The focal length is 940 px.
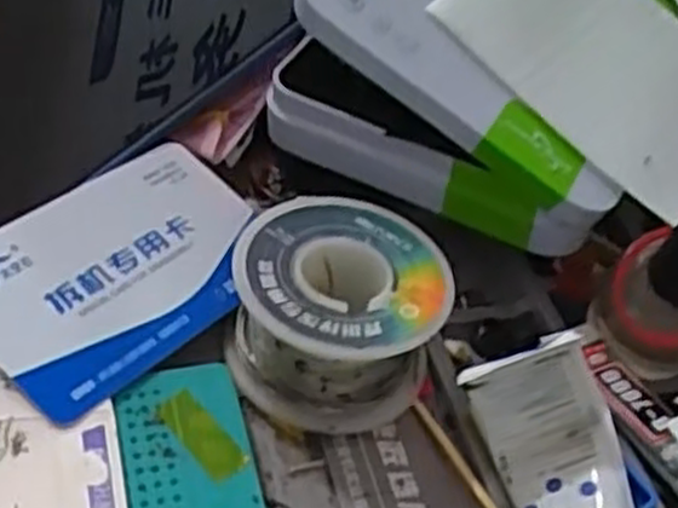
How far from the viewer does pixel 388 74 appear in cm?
25.3

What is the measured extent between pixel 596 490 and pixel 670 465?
29mm

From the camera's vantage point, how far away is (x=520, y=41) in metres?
0.271

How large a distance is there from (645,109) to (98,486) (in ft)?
0.602

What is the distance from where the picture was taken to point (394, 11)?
0.263m

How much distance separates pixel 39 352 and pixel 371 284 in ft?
0.266

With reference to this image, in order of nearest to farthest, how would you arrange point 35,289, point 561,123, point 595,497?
1. point 595,497
2. point 35,289
3. point 561,123

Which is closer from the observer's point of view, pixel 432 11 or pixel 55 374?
pixel 55 374

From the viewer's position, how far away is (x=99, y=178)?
0.848 feet

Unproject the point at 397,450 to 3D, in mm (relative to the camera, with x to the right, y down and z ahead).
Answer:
(15, 50, 236)

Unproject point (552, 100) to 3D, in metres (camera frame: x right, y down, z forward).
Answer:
(0.059, -0.042, 0.264)

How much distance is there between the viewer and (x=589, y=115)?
26.4 cm

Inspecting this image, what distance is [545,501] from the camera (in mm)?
216

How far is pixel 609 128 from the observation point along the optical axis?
26.5cm

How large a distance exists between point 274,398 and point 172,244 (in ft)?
0.169

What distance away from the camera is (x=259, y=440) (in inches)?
9.14

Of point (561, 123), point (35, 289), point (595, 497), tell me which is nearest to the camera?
point (595, 497)

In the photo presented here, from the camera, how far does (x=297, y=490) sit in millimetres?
224

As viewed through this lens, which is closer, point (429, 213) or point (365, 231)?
point (365, 231)

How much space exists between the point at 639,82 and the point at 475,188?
6.1cm

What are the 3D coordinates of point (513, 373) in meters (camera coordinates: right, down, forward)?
(0.042, 0.029, 0.228)

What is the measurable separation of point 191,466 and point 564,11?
0.574ft

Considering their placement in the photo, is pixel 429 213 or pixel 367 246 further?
pixel 429 213
